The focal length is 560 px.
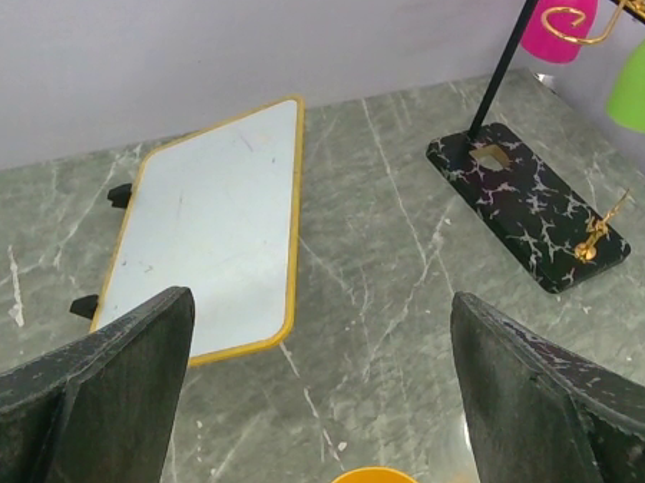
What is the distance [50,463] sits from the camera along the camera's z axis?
75 millimetres

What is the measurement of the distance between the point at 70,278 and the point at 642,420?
587 mm

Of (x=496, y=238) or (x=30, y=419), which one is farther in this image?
(x=496, y=238)

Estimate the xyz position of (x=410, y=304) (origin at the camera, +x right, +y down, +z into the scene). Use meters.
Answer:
(0.095, 0.068, 0.609)

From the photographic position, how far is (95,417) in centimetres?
8.9

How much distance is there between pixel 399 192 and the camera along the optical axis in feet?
2.352

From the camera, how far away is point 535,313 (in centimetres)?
62.4

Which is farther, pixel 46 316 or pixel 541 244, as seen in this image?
pixel 541 244

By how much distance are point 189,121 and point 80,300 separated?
29.4 centimetres

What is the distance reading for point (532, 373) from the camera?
3.77 inches

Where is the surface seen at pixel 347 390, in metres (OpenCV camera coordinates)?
(0.024, 0.142, 0.538)

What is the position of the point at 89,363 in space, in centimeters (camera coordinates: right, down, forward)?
(-3.9, 2.0, 9.4)

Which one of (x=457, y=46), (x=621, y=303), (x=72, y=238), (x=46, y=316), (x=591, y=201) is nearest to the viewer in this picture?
(x=46, y=316)

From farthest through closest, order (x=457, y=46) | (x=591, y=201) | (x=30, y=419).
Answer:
1. (x=457, y=46)
2. (x=591, y=201)
3. (x=30, y=419)

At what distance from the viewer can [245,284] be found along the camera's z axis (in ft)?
1.510

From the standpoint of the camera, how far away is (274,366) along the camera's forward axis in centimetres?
54.3

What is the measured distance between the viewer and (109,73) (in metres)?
0.625

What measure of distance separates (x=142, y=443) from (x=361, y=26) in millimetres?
703

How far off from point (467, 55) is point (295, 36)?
31.0 centimetres

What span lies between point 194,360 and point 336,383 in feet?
0.518

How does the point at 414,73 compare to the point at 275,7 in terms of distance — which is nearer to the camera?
the point at 275,7

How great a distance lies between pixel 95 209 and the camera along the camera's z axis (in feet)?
2.083

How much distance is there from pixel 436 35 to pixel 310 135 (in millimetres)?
240
